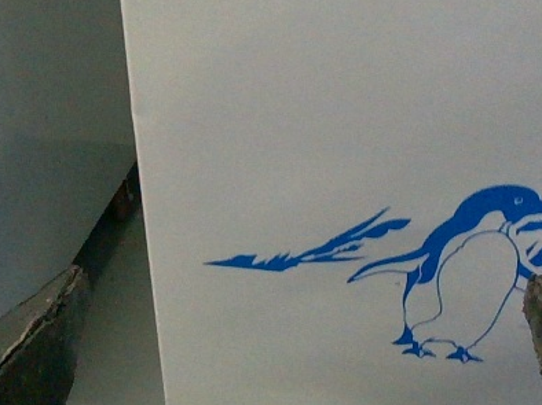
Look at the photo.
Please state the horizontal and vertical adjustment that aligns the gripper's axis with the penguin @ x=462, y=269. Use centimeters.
10.5 centimeters to the right, 12.7 centimeters down
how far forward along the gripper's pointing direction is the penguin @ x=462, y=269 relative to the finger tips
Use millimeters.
158 millimeters
